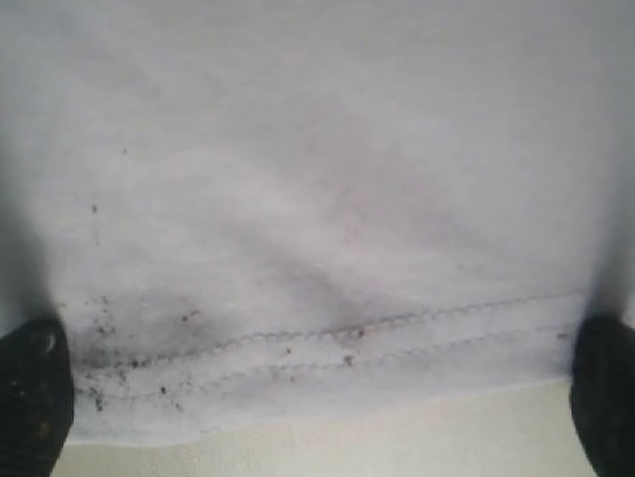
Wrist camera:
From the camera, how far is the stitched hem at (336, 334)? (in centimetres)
I'd estimate 12.2 cm.

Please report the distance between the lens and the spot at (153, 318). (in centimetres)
That's 11.8 cm.

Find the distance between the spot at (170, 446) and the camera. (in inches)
Approximately 5.4 in.

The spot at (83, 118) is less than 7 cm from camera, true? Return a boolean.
false

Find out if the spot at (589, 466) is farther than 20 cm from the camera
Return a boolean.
false

